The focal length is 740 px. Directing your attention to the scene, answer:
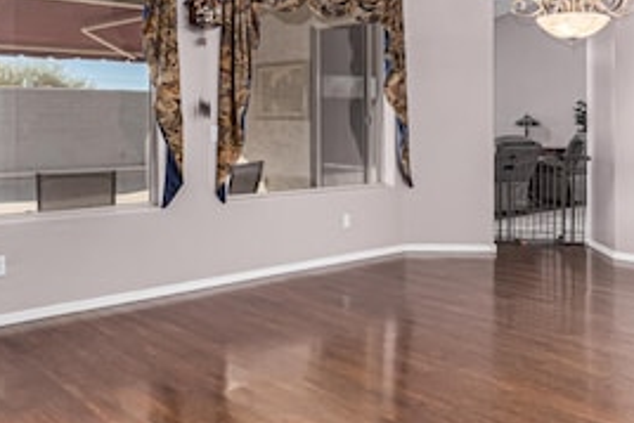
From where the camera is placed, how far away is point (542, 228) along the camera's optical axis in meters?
8.89

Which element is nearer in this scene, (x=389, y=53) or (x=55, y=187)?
(x=55, y=187)

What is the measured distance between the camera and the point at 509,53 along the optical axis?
41.3ft

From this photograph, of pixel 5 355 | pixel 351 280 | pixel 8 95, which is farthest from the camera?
pixel 351 280

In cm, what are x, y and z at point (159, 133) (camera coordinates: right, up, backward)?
(-117, 59, -544)

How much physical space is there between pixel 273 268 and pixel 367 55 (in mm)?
2316

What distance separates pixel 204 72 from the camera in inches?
220

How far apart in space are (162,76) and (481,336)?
2.79 m

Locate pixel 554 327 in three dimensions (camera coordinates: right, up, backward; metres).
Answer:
(1.49, -0.70, -4.91)

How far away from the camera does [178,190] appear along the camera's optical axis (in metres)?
5.49

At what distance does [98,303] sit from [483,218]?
372 centimetres

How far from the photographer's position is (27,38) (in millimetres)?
4967

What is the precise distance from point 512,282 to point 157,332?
2940mm

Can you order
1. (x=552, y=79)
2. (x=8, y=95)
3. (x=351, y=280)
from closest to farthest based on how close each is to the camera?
(x=8, y=95), (x=351, y=280), (x=552, y=79)

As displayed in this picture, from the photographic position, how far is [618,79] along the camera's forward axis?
263 inches

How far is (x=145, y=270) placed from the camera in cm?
541

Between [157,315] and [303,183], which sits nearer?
[157,315]

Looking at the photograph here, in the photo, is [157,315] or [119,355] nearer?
[119,355]

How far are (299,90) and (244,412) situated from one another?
12.3 ft

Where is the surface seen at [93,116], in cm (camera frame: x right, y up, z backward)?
(-165, 71, -534)

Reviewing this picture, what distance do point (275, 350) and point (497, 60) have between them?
31.3 ft

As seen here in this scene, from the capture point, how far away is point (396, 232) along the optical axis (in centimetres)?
725

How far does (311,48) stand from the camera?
673cm
